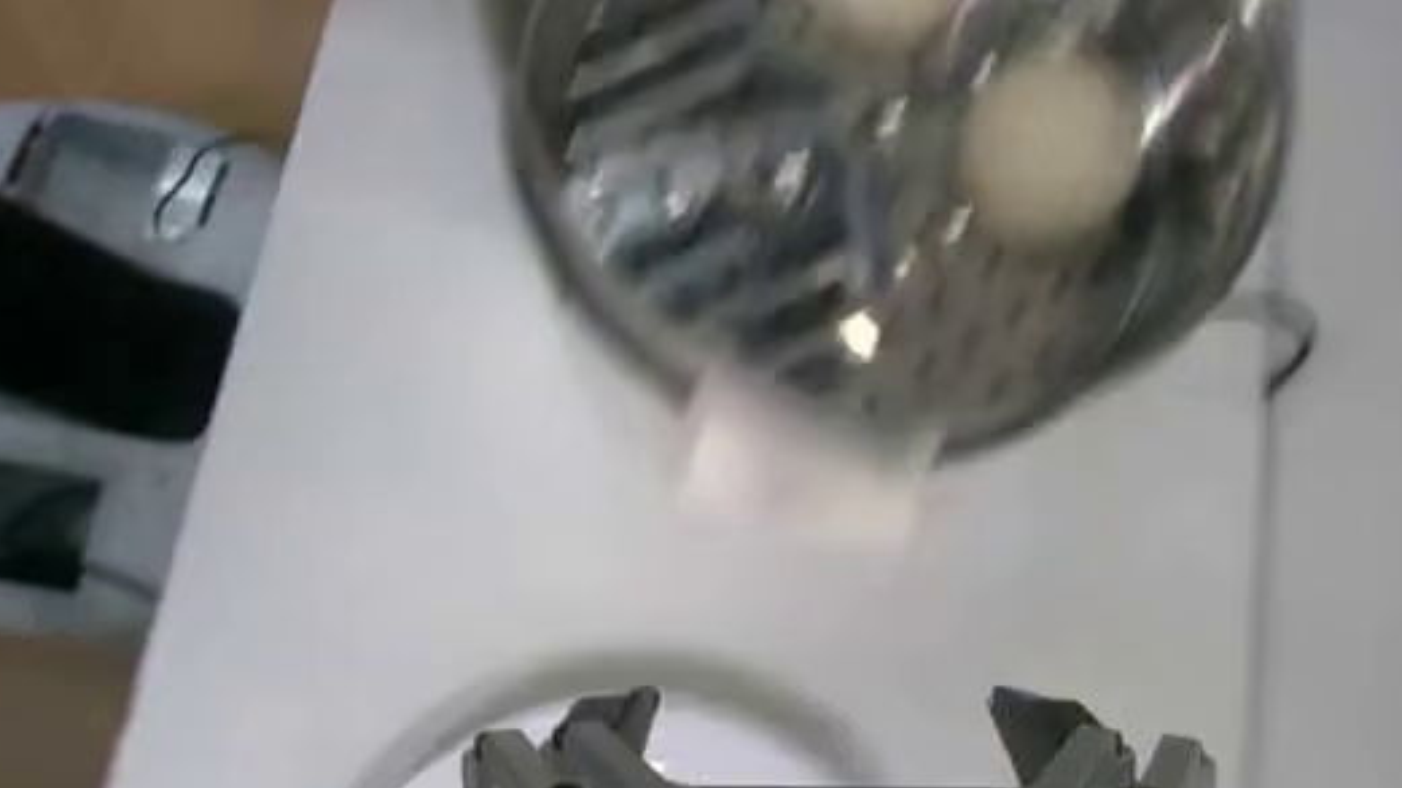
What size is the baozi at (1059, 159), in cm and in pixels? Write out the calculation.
Real size ≈ 7.1 cm
Edges: (988, 88), (1112, 212)
Apparent size = √((1112 - 988)² + (212 - 88)²) = 175 px
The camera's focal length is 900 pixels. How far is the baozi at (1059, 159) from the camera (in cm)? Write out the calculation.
Depth = focal length · real size / apparent size = 900 · 7.1 / 175 = 36.5 cm
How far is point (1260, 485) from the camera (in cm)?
55.5
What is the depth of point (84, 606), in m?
0.91
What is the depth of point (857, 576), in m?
0.50
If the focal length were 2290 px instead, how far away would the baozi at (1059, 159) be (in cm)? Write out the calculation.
Depth = focal length · real size / apparent size = 2290 · 7.1 / 175 = 92.9 cm
